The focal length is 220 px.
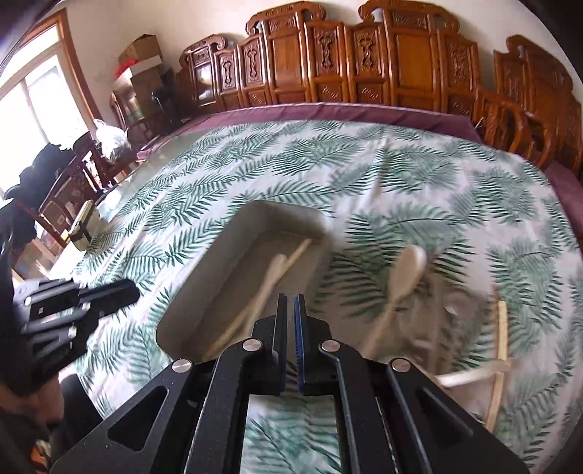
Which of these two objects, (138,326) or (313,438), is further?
(138,326)

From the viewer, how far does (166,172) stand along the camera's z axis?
1.855ft

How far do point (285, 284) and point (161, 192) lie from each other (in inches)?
16.34

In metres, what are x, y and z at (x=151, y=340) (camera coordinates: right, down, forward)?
(-0.183, 0.124, 0.236)

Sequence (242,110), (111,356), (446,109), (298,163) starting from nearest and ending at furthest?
(111,356)
(298,163)
(446,109)
(242,110)

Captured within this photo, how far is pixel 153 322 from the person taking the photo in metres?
0.253

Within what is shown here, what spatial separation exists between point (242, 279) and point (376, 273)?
0.524 ft

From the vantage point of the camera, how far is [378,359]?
7.14 inches

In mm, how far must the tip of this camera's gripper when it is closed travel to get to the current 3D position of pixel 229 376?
69

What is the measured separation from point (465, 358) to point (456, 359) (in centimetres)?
1.1

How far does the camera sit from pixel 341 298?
9.09 inches

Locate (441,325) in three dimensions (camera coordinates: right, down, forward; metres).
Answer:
(0.156, 0.081, 0.183)

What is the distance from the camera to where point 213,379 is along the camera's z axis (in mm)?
62

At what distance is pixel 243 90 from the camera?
3.921 feet

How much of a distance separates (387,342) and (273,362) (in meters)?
0.162

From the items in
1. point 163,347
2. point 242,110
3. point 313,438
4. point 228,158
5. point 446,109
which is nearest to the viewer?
point 313,438

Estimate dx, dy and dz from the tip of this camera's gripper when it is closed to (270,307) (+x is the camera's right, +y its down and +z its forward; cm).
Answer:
(-2.2, 3.1, 11.1)

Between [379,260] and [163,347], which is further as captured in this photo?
[379,260]

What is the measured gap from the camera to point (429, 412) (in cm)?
4.6

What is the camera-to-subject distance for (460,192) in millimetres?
290

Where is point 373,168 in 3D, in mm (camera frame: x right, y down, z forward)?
(148, -138, 364)

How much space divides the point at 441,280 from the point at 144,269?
43.4 centimetres

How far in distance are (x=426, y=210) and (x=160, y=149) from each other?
0.938 metres

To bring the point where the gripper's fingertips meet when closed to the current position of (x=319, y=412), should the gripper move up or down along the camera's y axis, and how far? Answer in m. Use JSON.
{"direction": "down", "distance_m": 0.113}

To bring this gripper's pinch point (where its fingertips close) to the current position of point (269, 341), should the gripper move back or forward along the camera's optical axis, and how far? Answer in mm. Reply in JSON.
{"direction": "back", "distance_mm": 46}

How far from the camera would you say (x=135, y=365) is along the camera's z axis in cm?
21.4

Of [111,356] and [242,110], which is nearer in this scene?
[111,356]
